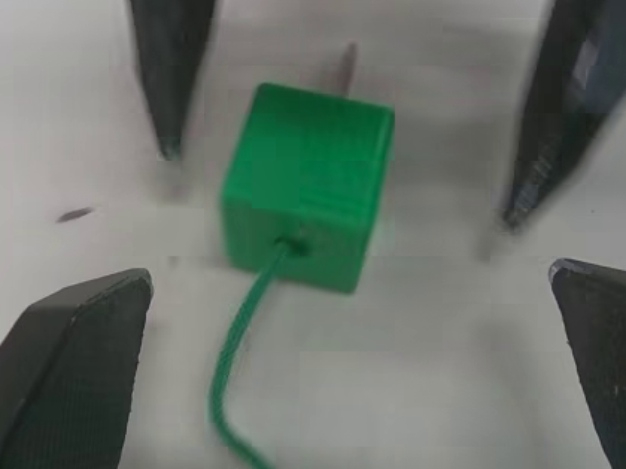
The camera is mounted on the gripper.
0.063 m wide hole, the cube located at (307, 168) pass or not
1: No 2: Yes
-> 2
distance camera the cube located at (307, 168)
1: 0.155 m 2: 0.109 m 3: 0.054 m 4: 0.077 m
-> 2
